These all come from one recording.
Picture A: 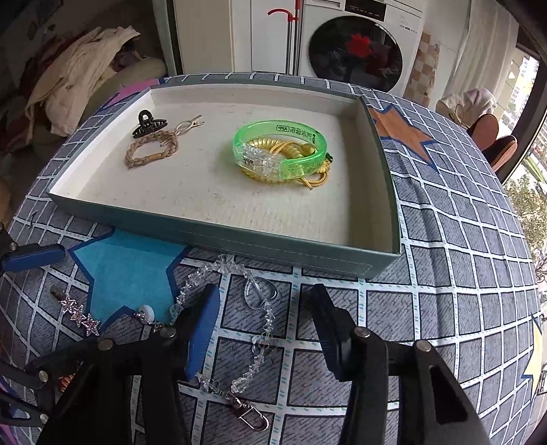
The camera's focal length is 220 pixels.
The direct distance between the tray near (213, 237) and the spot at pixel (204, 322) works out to 4.9 cm.
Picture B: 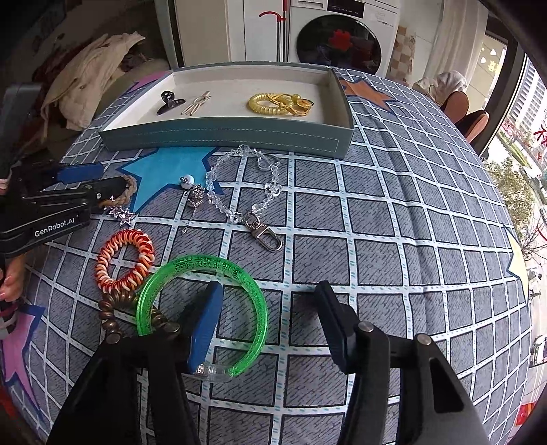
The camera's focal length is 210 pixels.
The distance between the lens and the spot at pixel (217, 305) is 10.3 cm.
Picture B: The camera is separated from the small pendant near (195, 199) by 15.5 cm.
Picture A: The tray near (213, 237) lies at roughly 12.0 cm from the camera.
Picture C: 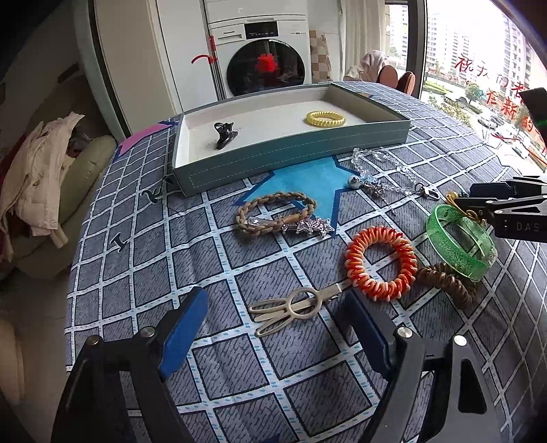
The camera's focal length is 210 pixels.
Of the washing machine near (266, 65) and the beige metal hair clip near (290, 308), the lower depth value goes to the beige metal hair clip.
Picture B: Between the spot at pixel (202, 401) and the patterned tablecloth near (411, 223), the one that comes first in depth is the spot at pixel (202, 401).
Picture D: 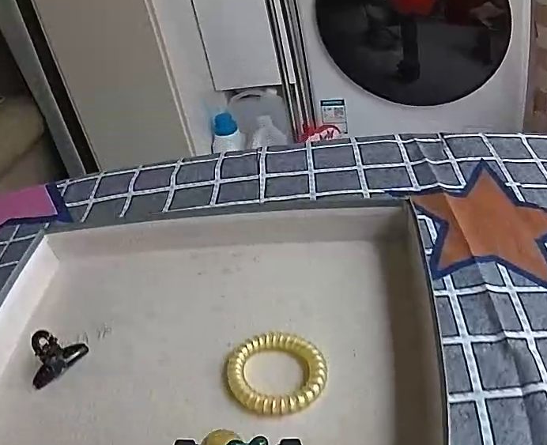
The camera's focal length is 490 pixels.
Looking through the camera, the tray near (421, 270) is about 27.7 cm away.
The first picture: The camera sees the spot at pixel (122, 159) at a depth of 18.9 cm.
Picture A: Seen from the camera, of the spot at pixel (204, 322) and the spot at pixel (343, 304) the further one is the spot at pixel (343, 304).
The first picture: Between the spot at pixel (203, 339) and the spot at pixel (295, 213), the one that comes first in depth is the spot at pixel (203, 339).
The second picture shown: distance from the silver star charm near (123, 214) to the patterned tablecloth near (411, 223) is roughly 25.0 cm
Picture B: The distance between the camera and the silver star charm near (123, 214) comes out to 15.4 cm.
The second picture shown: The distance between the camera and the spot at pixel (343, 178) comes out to 17.1 cm.
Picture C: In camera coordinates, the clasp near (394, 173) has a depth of 18.9 cm.
